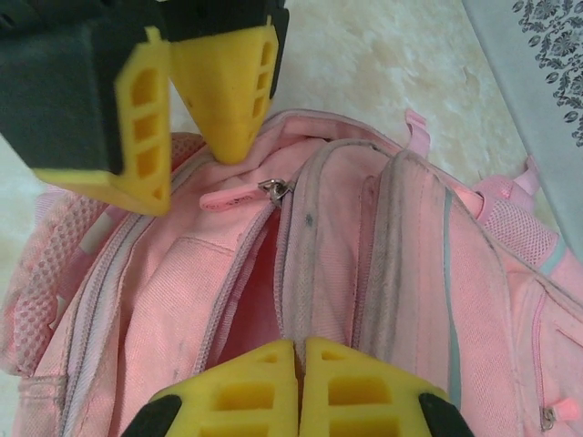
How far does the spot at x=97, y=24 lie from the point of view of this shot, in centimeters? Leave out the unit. 7.8
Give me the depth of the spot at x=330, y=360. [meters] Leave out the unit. 0.077
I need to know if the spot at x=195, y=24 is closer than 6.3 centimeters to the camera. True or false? False
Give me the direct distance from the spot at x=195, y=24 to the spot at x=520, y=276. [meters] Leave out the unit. 0.244
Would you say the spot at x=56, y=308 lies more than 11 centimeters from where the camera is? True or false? True
